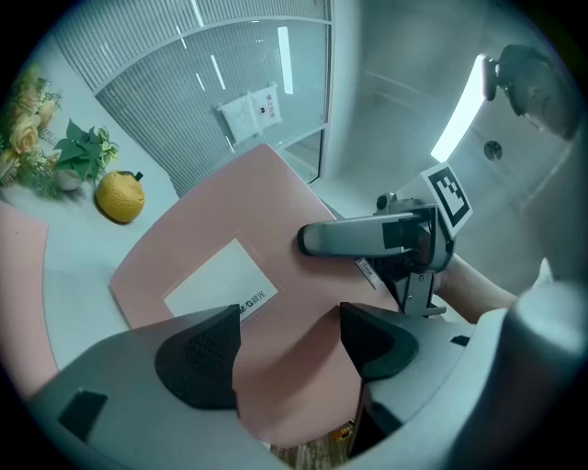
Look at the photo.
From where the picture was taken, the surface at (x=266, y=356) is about 8.8 cm away.
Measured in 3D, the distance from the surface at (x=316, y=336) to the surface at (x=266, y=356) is 4.3 cm.
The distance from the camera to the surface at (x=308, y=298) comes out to 11.6 cm.
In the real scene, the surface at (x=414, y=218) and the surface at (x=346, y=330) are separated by 12.2 cm, point to point.
